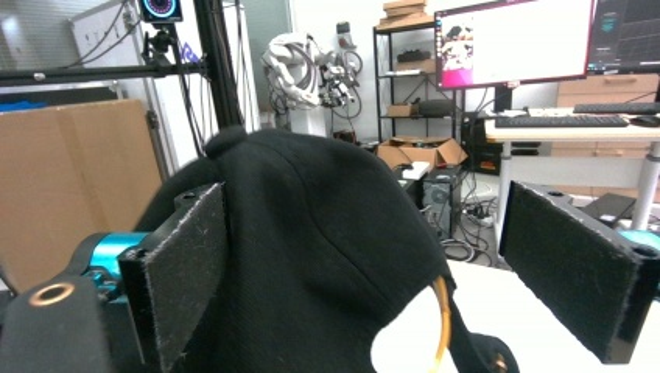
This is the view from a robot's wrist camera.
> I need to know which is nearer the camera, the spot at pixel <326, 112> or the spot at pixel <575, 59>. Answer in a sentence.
Comparing the spot at pixel <326, 112> with the spot at pixel <575, 59>, the nearer to the camera is the spot at pixel <575, 59>.
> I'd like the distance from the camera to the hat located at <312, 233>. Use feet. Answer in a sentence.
Along the camera's viewing axis, the hat located at <312, 233> is 0.4 feet out.
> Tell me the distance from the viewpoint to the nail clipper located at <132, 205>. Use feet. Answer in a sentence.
I can't find the nail clipper in this picture.
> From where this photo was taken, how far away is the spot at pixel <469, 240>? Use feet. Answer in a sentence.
The estimated depth of the spot at pixel <469, 240> from the camera is 6.0 feet.
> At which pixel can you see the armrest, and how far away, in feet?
I can't see the armrest here.
